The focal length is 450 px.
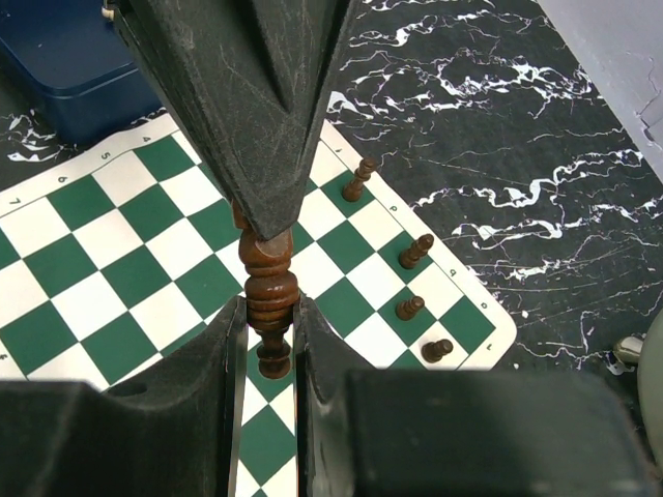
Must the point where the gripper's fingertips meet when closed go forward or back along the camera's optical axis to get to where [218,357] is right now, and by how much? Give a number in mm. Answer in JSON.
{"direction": "back", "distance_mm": 58}

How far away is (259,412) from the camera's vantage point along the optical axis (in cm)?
30.0

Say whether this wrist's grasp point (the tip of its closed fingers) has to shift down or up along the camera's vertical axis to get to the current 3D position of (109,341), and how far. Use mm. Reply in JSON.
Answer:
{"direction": "down", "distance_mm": 43}

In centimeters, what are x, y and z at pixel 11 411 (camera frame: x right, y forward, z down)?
(-2.3, 3.0, 1.2)

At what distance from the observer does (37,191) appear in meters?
0.318

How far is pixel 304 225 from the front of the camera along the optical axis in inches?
14.59

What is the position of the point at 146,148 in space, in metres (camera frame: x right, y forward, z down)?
(-0.152, 0.357, -0.082)

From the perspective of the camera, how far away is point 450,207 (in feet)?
1.391

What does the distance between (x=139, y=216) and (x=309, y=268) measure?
13.7cm

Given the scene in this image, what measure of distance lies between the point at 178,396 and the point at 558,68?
62.8 cm

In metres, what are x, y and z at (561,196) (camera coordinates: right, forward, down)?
(0.232, 0.474, -0.053)

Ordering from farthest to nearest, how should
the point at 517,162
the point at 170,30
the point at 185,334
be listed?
the point at 517,162 > the point at 185,334 > the point at 170,30

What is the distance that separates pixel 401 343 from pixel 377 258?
0.235 ft

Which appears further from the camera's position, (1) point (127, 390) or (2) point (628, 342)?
(2) point (628, 342)

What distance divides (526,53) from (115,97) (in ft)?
1.561

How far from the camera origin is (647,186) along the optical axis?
0.518 m

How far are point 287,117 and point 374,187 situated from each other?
291mm

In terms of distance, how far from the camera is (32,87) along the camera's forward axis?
0.301m

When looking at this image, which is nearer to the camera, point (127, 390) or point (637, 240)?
point (127, 390)

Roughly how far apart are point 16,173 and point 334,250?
25.2 cm

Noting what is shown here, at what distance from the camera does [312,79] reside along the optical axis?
123 mm

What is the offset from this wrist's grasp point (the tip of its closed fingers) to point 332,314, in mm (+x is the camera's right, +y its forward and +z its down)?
(20, 197, 31)

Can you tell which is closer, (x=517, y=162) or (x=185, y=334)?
(x=185, y=334)

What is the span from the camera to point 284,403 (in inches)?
12.07

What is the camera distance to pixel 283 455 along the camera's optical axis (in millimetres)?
293

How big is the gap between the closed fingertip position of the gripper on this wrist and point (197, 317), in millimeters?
185

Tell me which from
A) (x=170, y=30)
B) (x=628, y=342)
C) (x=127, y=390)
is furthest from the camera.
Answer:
(x=628, y=342)
